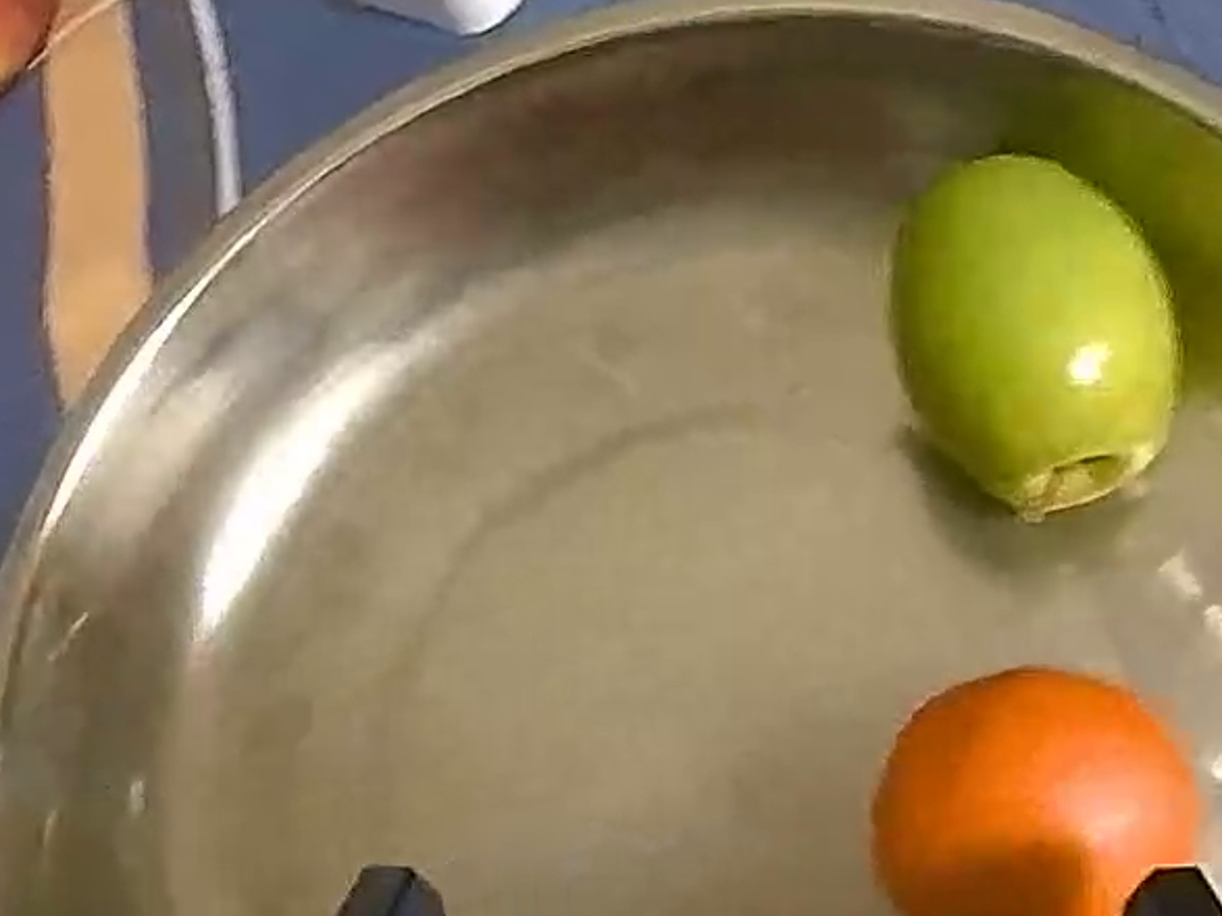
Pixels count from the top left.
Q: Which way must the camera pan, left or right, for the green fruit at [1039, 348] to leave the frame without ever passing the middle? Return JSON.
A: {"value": "left"}
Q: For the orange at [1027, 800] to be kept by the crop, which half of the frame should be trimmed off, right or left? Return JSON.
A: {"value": "left"}
